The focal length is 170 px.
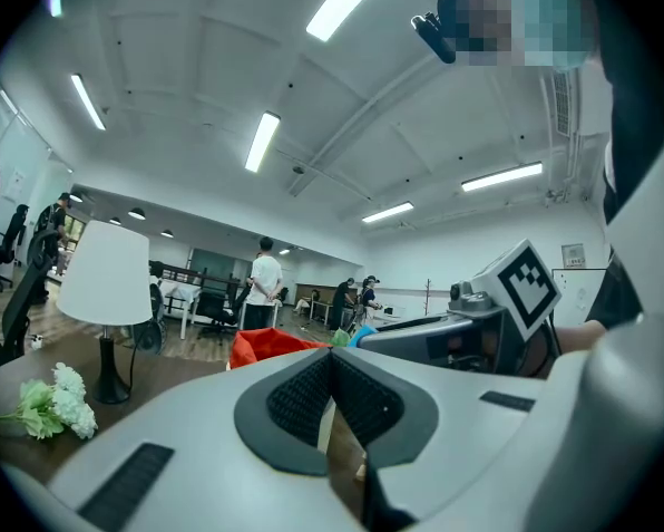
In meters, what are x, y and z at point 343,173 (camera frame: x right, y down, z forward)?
(0.252, -1.921, 3.221)

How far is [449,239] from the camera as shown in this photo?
3496 mm

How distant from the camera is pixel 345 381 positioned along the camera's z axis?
8.9 cm

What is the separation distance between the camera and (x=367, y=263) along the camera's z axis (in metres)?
5.38

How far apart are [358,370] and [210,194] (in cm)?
422.6

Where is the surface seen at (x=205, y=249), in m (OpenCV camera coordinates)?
(-3.536, -0.466, 4.011)

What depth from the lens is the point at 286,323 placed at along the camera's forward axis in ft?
14.14

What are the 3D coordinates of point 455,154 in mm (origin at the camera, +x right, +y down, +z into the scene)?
(2062, -1845, 2136)

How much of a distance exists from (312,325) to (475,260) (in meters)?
4.38

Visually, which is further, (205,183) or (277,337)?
(205,183)

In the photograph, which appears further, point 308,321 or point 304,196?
point 308,321

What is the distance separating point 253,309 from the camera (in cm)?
202.6

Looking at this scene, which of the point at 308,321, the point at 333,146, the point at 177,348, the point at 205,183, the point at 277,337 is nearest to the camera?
the point at 277,337

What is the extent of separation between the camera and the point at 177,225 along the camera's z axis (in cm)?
351.7

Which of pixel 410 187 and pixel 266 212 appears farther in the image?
pixel 266 212

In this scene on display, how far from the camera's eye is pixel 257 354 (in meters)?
0.28

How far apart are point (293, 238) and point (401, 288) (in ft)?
10.11

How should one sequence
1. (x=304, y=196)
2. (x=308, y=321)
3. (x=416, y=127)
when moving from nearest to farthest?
(x=416, y=127)
(x=304, y=196)
(x=308, y=321)

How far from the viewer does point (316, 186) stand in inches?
144.77

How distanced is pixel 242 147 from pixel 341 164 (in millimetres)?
2007

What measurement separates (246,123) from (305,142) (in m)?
1.09

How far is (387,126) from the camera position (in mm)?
2028

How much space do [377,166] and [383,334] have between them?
3505 millimetres
